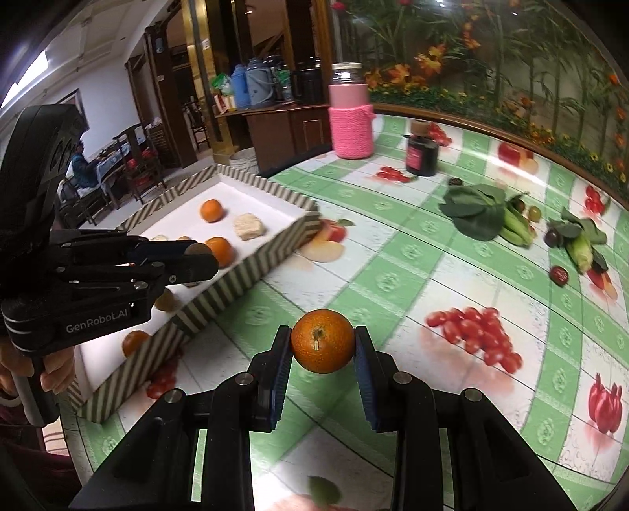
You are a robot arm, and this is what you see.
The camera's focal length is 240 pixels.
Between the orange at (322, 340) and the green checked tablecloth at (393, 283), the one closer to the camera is the orange.
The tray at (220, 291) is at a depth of 190 millimeters.
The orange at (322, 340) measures 28 millimeters across.
